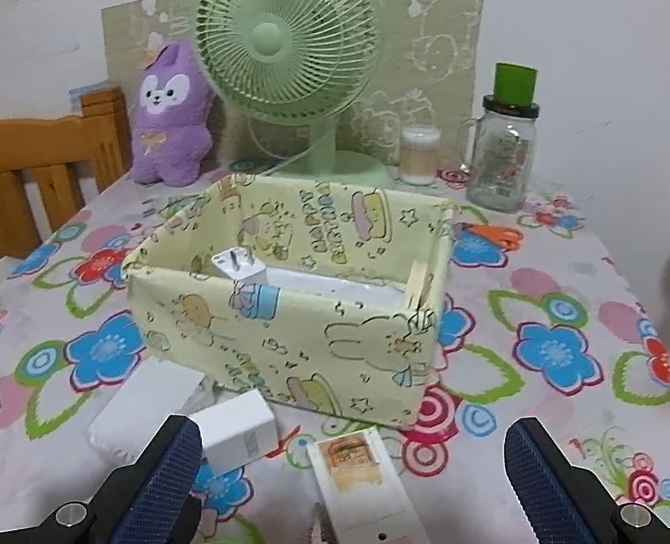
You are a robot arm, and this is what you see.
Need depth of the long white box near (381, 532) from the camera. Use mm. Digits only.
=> 197
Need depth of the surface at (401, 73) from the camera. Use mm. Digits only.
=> 606
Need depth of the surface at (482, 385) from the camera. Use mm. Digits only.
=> 305
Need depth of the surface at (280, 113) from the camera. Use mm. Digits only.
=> 478
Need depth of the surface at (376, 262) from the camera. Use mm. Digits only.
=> 375
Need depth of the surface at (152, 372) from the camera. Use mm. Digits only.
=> 280
